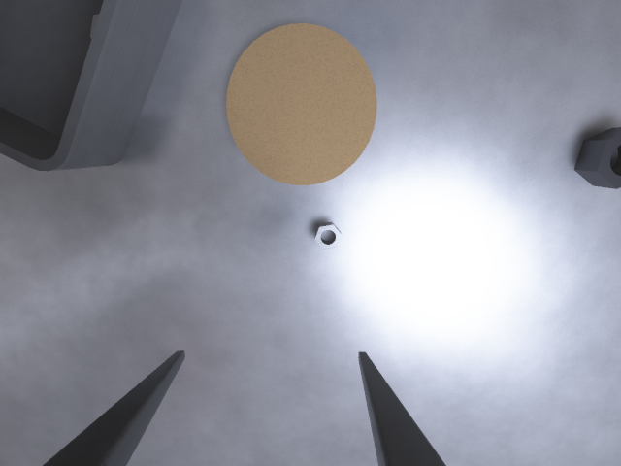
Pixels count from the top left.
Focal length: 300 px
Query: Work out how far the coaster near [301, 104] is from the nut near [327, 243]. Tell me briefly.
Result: 0.090 m
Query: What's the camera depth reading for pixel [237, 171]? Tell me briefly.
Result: Estimated at 0.201 m.
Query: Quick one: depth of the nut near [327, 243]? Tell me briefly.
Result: 0.209 m from the camera.
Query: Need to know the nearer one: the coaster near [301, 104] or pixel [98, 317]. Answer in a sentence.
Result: The coaster near [301, 104] is closer to the camera.
